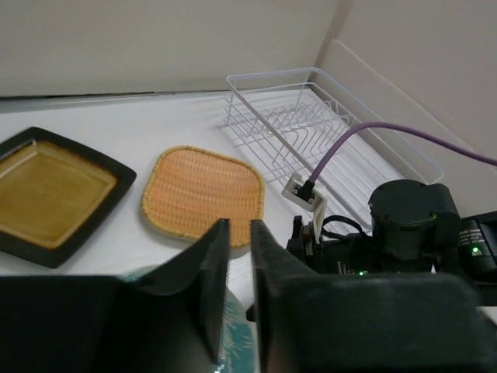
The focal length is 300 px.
**Question:** Which way do you shift the gripper sideways to widen the gap between it and the black-rimmed plate seen at 60,186?
**Answer:** right

**Question:** What is the camera-frame offset (left/right, up/down, forward/back) of the black-rimmed plate seen at 60,186 relative to the blue plate seen at 237,353? Answer in millimeters.
**Answer:** left: 265, then up: 206, then forward: 75

